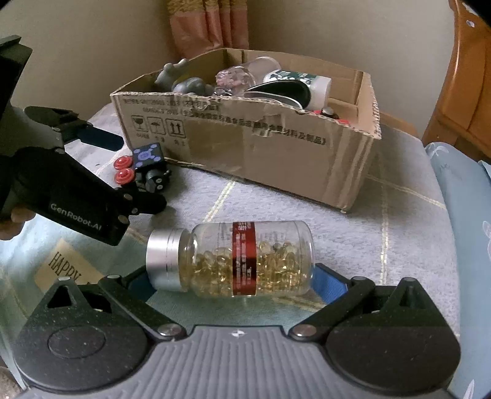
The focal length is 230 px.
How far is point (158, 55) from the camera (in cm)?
58.4
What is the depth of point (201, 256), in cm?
11.1
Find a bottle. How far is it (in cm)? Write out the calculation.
Location: (237, 258)
Edge pixels: (229, 222), (231, 296)
Span in pixels = √((231 − 229)² + (296 − 222)²) = 74 px
Real span ≈ 3.8 cm
Distance from the camera = focal length × real span / span in pixels = 230 × 3.8 / 74 = 11.8 cm
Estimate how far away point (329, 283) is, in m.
0.102
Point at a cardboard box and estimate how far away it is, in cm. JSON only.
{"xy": [284, 147], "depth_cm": 15.9}
